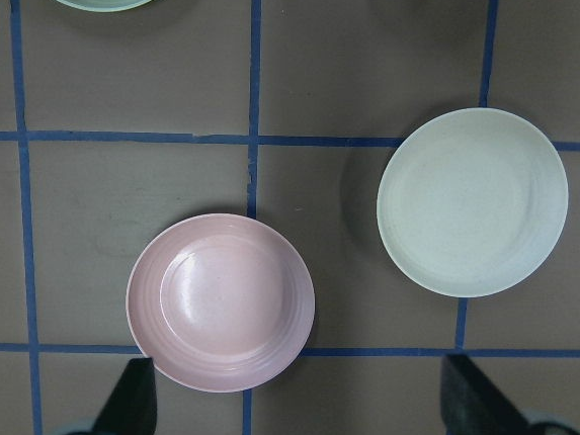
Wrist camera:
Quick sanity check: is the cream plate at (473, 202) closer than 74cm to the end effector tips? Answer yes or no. yes
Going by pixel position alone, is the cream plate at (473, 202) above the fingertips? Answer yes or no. Yes.
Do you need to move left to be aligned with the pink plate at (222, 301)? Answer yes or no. yes
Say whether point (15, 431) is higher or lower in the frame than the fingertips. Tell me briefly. In the frame, point (15, 431) appears lower than the fingertips.
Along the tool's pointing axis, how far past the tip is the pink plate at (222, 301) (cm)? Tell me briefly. 35.5cm more.
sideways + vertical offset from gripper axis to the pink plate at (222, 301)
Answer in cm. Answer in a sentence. Shift 5.6cm left and 9.9cm down.
